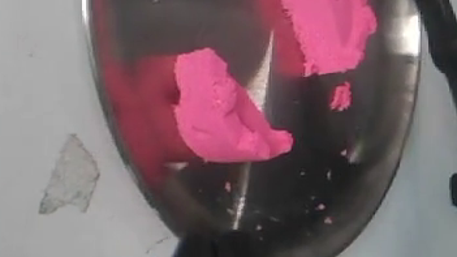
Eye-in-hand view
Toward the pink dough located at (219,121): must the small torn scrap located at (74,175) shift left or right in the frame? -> right
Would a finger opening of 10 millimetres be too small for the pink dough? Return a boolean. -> true
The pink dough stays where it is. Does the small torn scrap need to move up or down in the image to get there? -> up
